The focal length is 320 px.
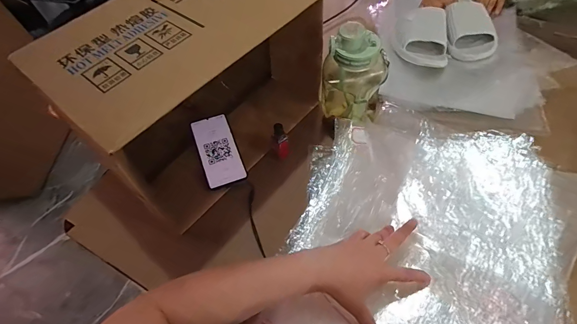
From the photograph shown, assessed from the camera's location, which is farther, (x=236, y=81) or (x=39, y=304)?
(x=39, y=304)

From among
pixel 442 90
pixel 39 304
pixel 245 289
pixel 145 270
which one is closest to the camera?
pixel 245 289

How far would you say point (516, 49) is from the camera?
2.324 feet

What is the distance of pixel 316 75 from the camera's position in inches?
25.40

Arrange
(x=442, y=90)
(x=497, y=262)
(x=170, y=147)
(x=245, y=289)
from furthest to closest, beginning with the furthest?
(x=442, y=90) → (x=170, y=147) → (x=497, y=262) → (x=245, y=289)

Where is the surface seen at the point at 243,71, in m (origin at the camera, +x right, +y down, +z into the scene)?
(-0.090, -0.181, 0.635)

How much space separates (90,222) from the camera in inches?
22.47

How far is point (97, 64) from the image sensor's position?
43.5 centimetres

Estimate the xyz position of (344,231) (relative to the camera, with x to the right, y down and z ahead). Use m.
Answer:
(0.087, 0.109, 0.496)

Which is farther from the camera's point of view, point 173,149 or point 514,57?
point 514,57

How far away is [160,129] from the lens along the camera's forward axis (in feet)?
1.822

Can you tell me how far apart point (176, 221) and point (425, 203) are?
42.1 cm

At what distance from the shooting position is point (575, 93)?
2.246 feet

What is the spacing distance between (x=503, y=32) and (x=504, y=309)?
2.175ft

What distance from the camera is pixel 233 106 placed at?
68.2 centimetres

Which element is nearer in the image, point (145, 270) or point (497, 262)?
point (497, 262)

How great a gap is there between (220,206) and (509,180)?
47.7 centimetres

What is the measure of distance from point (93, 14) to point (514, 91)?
0.752m

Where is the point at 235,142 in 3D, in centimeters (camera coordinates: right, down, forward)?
(-10.4, -3.9, 62.3)

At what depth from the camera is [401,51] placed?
71.4cm

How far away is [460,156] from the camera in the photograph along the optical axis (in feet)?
1.763

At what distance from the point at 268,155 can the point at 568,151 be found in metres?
0.549

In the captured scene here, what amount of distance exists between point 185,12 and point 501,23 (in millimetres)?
766
